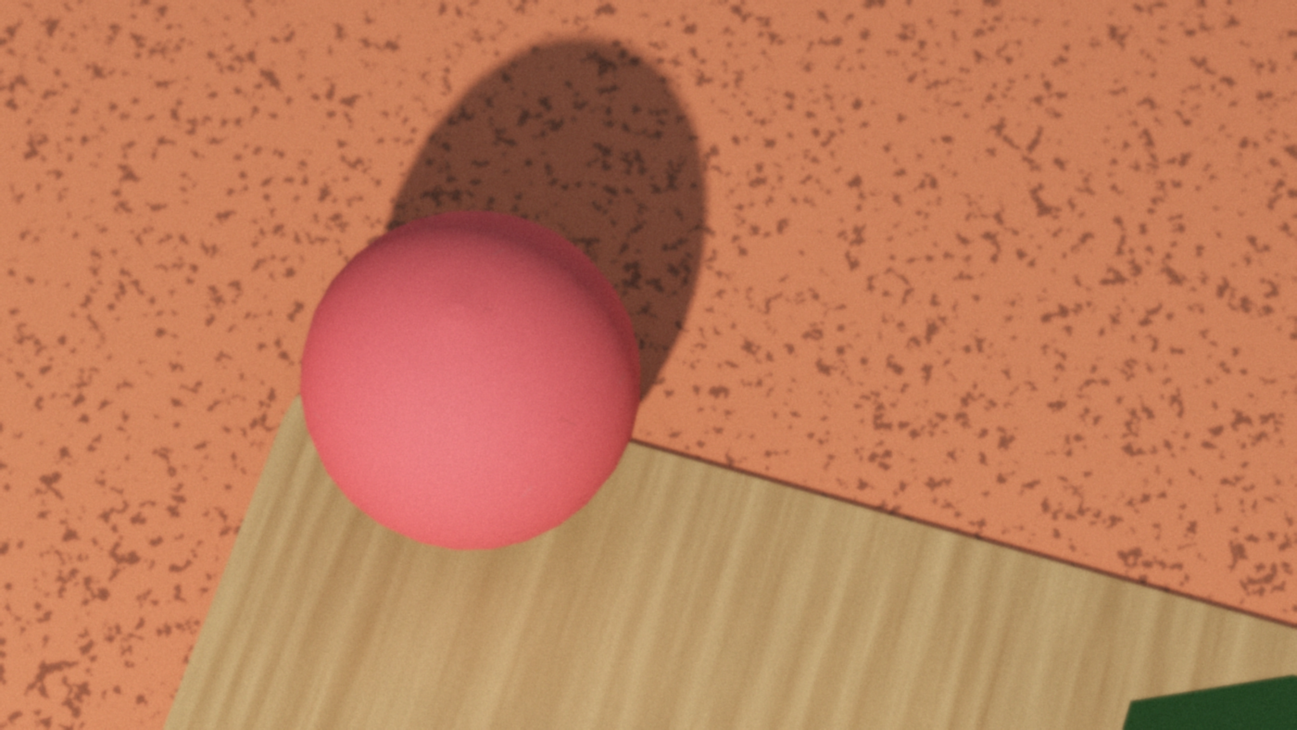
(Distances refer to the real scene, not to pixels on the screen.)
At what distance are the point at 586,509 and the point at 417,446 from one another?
2.15 inches

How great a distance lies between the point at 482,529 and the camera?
386 mm

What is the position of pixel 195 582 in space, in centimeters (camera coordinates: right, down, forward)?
(-7.9, 3.8, 42.0)

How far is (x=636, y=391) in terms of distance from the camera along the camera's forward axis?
0.396 meters

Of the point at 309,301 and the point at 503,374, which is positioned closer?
the point at 503,374

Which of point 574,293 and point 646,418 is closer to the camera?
point 574,293

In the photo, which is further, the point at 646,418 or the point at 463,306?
the point at 646,418

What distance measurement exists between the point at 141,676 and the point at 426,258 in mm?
94

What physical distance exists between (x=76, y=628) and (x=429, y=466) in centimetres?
8.2

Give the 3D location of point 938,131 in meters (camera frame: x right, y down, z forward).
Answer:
(0.054, -0.044, 0.451)

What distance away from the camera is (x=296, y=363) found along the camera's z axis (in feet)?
1.428

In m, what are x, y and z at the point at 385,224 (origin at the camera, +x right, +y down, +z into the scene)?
(-0.049, -0.026, 0.445)

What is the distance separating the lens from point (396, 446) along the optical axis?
37.7cm

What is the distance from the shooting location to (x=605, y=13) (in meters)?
0.462

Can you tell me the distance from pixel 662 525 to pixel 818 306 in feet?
0.168

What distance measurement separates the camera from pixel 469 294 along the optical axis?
37.6 centimetres

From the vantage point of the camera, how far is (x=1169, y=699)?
0.653 ft

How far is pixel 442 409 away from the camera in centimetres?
37.3

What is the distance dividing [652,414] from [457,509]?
0.195 ft

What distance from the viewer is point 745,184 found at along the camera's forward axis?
1.467 feet

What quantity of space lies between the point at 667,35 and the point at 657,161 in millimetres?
27
